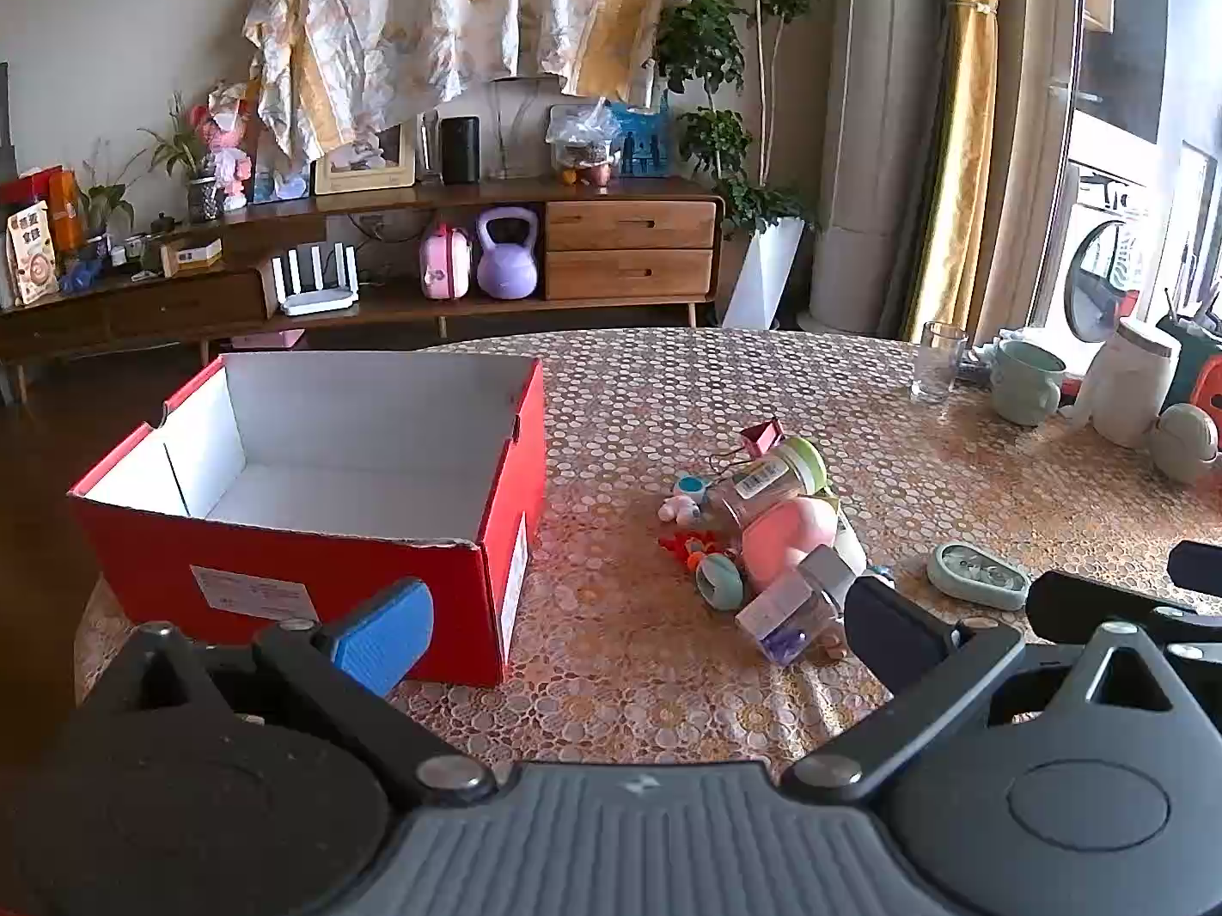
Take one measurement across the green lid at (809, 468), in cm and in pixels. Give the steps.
Real span ≈ 4.5 cm
Opposite edges: (786, 437), (823, 487)
Apparent span = √((823 - 786)² + (487 - 437)²) = 62 px
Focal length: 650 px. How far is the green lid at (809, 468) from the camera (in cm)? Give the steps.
Distance from the camera = focal length · real span / apparent span = 650 · 4.5 / 62 = 47.2 cm
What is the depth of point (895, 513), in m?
0.500
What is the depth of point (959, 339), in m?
0.648
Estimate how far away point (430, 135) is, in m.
1.807
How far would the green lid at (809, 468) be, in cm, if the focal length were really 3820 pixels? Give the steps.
Distance from the camera = focal length · real span / apparent span = 3820 · 4.5 / 62 = 277.3 cm
